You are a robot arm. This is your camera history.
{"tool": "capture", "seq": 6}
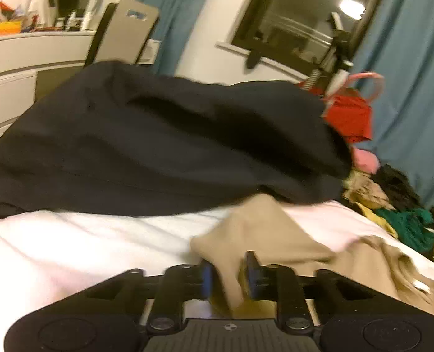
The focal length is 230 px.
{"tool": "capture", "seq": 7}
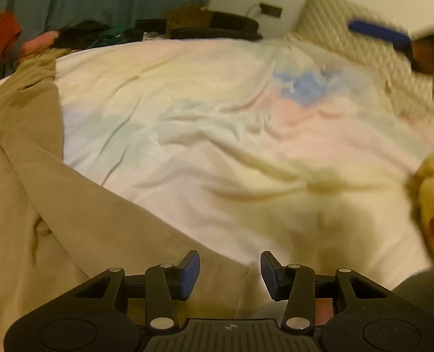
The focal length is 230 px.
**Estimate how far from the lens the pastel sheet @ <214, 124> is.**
10.7 inches

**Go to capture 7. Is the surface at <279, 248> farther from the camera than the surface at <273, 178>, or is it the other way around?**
the surface at <273, 178>

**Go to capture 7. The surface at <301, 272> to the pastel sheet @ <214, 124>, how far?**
8.5 inches

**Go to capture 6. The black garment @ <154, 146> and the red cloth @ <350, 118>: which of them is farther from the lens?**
the red cloth

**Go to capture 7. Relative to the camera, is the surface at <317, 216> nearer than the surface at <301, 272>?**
no

